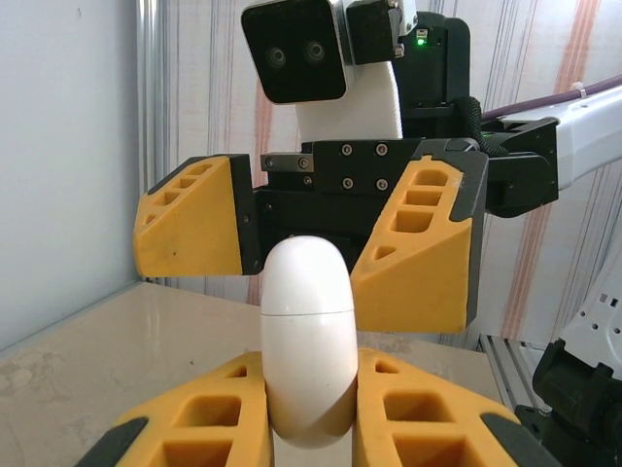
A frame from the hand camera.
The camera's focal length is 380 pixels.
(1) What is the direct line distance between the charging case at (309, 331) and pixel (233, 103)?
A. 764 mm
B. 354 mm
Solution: A.
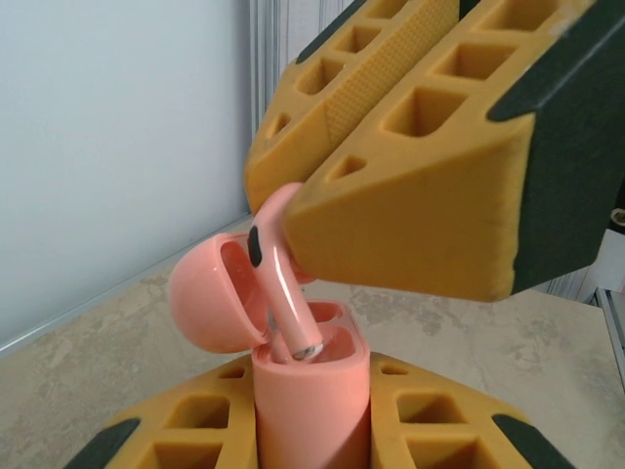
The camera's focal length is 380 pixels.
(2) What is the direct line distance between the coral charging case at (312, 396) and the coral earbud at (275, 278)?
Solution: 19 mm
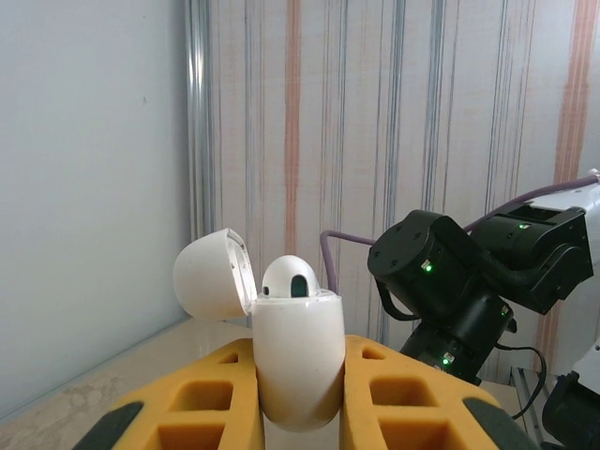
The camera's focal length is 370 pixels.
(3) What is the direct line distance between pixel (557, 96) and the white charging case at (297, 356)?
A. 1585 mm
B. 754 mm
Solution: B.
